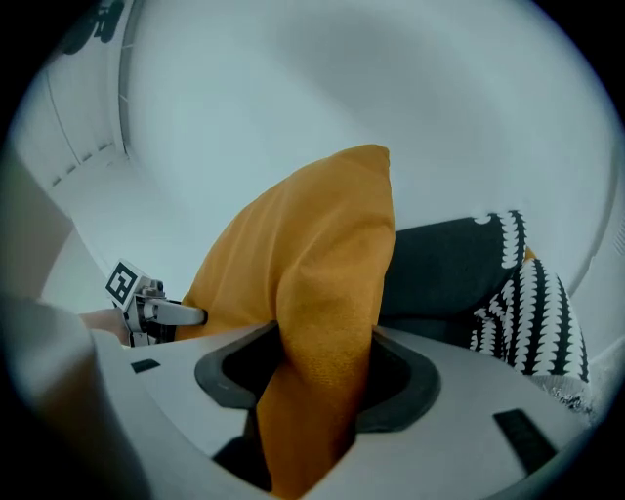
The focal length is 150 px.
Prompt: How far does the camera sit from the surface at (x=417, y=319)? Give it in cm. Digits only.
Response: 40.8

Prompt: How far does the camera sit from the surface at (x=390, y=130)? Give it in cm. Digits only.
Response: 25.7

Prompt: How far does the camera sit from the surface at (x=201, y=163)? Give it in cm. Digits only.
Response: 62.9

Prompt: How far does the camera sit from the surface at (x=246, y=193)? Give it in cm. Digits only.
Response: 60.5

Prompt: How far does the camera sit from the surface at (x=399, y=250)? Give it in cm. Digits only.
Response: 38.1

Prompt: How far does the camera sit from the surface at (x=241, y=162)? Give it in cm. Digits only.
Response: 50.7

